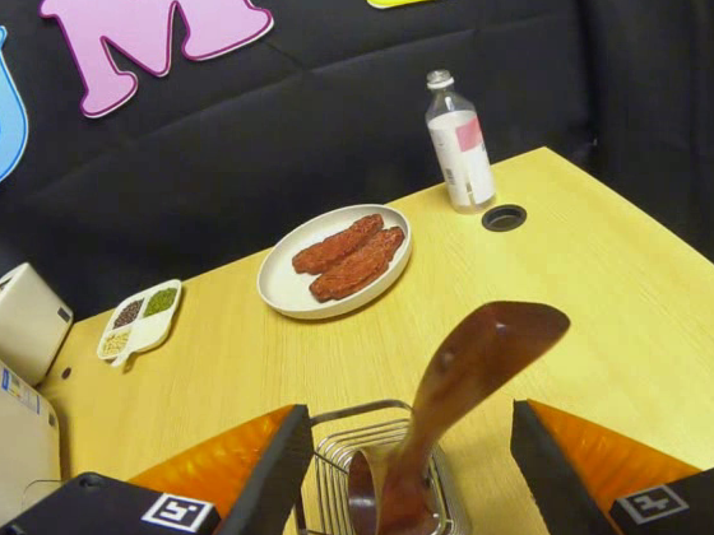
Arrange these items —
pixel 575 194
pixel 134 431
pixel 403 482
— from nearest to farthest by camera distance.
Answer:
pixel 403 482 < pixel 134 431 < pixel 575 194

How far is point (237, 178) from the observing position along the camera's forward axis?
659 millimetres

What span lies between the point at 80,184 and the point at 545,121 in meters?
0.886

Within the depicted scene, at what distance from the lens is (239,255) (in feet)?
2.438

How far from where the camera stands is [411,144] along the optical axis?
2.215 ft

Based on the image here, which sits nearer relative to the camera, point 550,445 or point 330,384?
point 550,445

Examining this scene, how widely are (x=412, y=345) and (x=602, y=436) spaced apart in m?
0.260

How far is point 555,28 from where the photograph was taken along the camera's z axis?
22.72 inches

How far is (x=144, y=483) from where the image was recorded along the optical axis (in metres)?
0.086

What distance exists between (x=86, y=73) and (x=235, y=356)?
56.3cm

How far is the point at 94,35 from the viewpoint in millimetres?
456

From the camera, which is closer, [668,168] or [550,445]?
[550,445]

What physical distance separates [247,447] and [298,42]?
62.9 cm

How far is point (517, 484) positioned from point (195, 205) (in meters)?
0.656

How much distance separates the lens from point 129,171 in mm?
612

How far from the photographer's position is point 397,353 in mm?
361

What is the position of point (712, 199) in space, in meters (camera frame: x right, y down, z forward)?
(0.648, -0.127, 0.534)

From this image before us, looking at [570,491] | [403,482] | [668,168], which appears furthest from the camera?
[668,168]

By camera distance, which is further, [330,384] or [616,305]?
[330,384]

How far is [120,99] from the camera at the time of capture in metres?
0.538

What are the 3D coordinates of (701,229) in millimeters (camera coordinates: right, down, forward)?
(663, -67, 584)

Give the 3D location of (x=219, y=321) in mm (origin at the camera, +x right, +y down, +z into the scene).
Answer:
(-176, 80, 502)

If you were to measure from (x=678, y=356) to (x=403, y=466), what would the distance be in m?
0.233
